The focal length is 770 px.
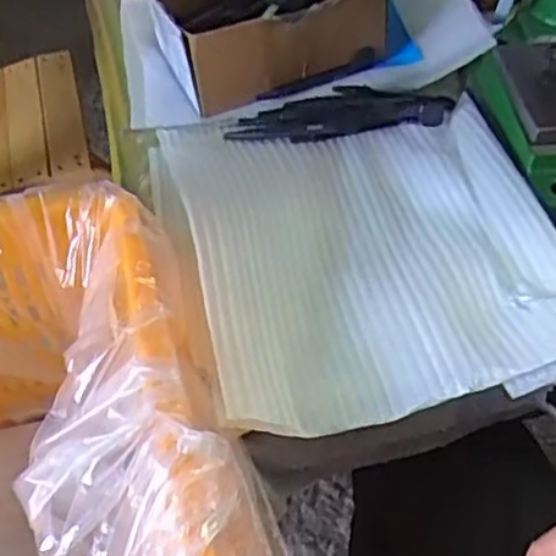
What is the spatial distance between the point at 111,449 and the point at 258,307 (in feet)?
0.389

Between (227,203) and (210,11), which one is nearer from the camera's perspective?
(227,203)

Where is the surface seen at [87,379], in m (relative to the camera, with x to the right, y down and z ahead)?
(-0.102, 0.055, 0.409)

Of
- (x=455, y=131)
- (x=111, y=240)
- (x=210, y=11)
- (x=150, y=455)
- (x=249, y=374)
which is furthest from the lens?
(x=210, y=11)

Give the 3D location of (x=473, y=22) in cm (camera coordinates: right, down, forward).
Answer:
(13.7, -17.9, 55.6)

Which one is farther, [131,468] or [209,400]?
[209,400]

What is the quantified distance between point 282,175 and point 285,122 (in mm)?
53

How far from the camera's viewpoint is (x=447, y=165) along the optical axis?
0.507 meters

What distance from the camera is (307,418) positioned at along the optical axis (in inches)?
15.58

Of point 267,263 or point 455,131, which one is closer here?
point 267,263

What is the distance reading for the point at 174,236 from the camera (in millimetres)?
477

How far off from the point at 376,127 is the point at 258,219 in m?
0.127

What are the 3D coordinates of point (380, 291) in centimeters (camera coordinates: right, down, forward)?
(5.9, 0.8, 44.7)

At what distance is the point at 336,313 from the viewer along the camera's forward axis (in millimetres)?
443

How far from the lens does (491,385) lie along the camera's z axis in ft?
1.283

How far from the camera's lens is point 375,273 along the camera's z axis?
45.8 centimetres

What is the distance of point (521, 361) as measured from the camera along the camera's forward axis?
0.395 meters

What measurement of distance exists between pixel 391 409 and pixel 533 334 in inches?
3.26

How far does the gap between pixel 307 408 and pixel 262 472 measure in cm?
4.8

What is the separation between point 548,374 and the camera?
0.398m

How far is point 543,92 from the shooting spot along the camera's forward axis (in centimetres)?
49.2

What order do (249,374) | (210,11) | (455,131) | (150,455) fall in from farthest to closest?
(210,11), (455,131), (249,374), (150,455)

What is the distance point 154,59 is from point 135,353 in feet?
1.025
